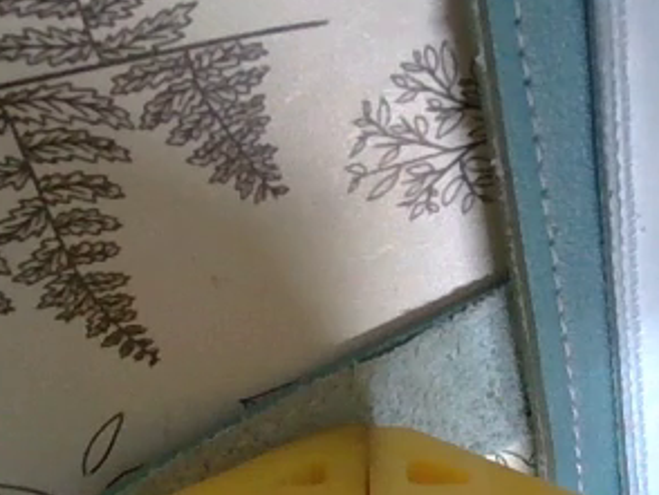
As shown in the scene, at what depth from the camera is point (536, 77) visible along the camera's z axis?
79 millimetres

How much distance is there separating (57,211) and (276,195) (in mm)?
19

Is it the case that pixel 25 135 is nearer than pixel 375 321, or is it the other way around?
pixel 25 135

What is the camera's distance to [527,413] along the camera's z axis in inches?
4.08

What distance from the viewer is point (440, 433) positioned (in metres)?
0.100

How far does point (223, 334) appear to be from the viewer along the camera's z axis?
85mm

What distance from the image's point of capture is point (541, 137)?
8.2 cm

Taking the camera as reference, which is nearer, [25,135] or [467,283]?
[25,135]

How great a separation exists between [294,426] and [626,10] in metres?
0.052

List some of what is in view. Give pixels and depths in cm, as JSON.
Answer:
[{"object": "card holder", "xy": [534, 169], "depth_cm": 8.4}]

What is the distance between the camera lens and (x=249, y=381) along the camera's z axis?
89 millimetres

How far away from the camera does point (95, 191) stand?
74mm

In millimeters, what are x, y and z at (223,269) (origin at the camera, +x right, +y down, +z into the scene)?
(-10, 2, 82)

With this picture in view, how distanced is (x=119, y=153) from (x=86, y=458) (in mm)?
30

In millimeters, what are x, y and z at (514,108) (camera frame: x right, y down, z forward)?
(17, -13, 80)

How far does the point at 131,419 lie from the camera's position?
0.280 feet

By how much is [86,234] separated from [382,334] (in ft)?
0.108
